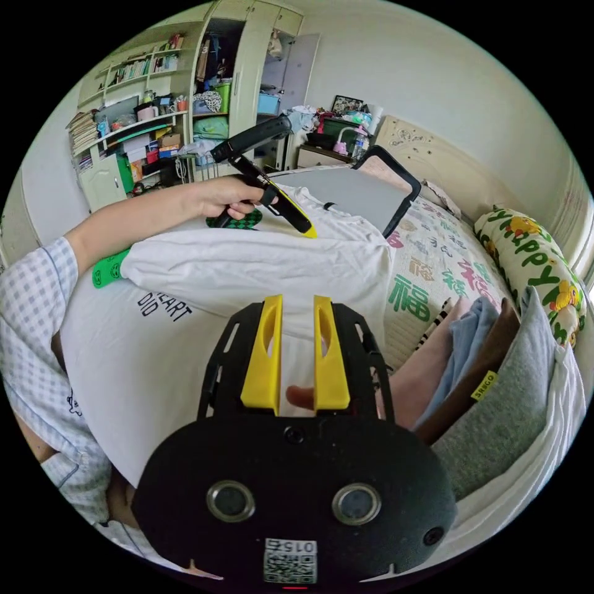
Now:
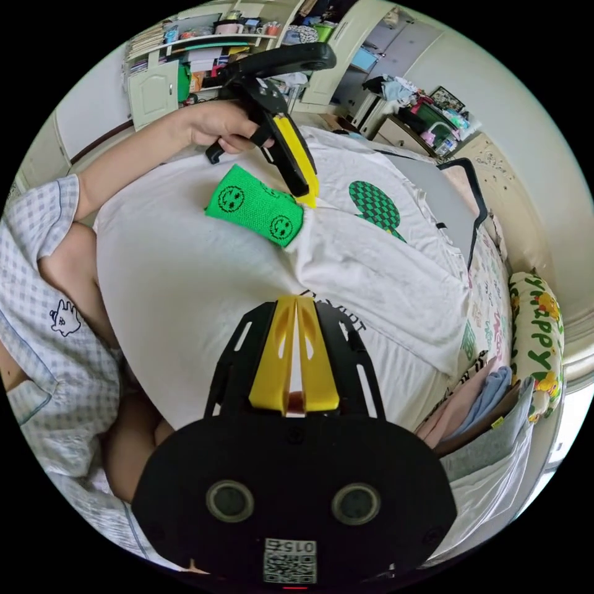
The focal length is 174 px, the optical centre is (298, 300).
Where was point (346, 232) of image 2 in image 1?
[183, 247]
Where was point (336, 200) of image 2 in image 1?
[190, 229]
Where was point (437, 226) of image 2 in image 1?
[325, 207]
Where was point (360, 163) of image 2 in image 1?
hidden
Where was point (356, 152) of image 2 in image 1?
hidden
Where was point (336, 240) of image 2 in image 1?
[172, 255]
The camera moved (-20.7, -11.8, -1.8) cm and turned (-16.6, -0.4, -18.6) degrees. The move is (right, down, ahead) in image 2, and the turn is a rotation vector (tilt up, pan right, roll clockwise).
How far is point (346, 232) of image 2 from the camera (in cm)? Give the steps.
Match in image 1: (183, 247)
Lens distortion: too large to triangulate
Estimated depth ~ 22.4 cm
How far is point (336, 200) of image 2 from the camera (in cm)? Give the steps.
Match in image 1: (190, 229)
Lens distortion: too large to triangulate
Estimated depth ~ 25.2 cm
